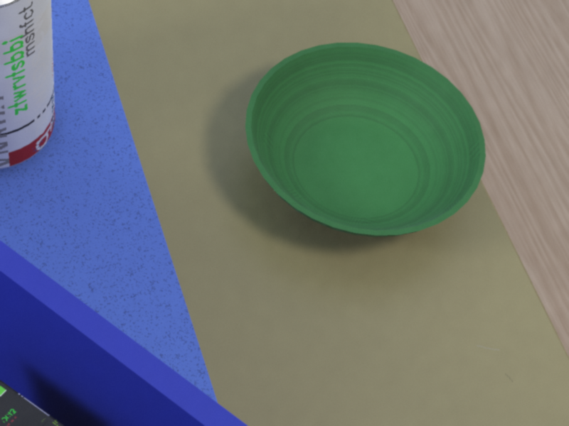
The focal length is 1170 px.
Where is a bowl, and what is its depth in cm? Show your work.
Location: (365, 139)
Endpoints: (252, 94), (478, 185)
Size in the image = sqrt((478 - 252)**2 + (185 - 94)**2) = 244 px
True size ~ 12.3 cm
Distance from the camera = focal length * true size / size in the image = 1170 * 12.3 / 244 = 59.0 cm
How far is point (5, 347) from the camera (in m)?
0.47
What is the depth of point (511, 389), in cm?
55.9
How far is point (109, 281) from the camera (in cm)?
56.2
